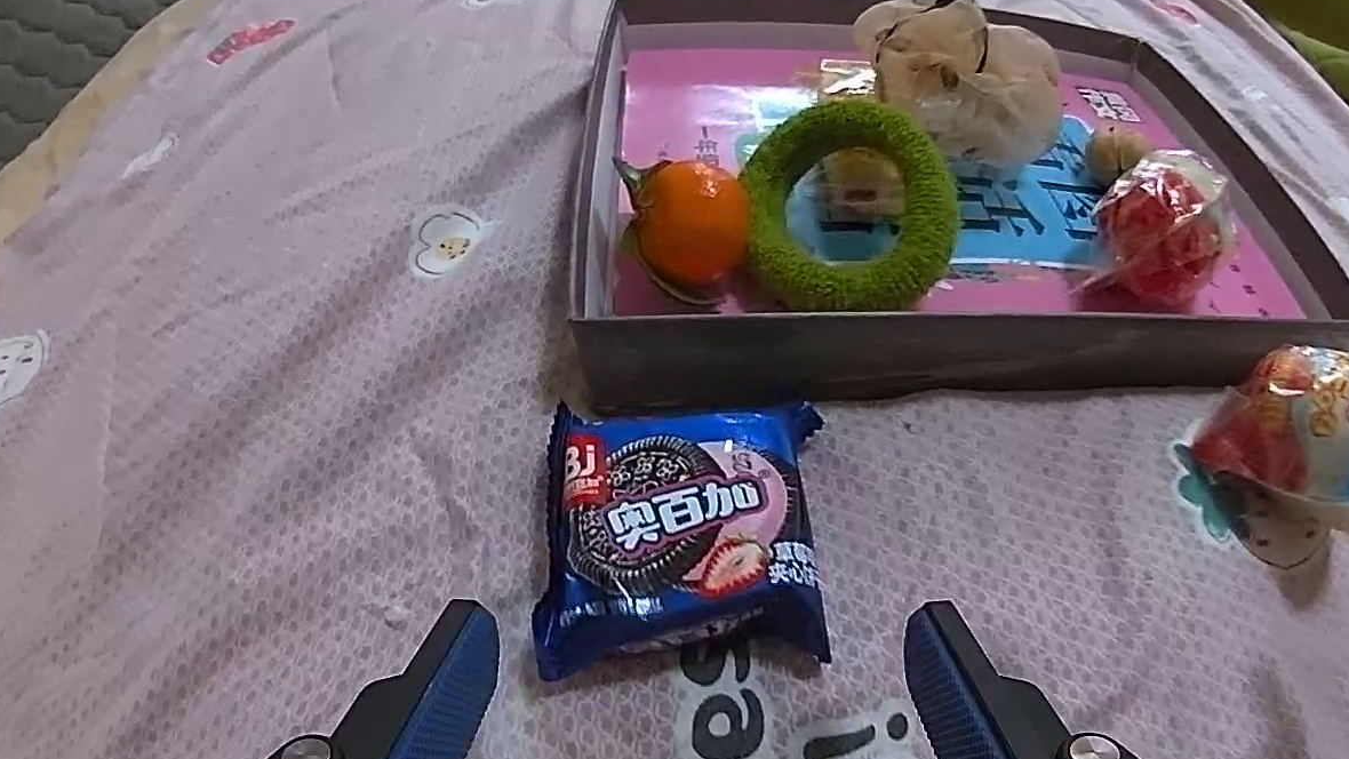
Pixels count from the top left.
**Viewed from the camera, which direction does the small orange at column 691, row 222 move if it trades places with the red-wrapped egg toy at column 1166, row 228: right or left?**
right

**If a printed copy of the photo were rotated by 180 degrees twice, where would the red-wrapped egg toy be, right or left?**
right

**Turn the image a quarter turn anticlockwise: which of the blue cookie packet at column 677, row 521 or the red-wrapped egg toy is then nearer the left-hand edge?**
the red-wrapped egg toy

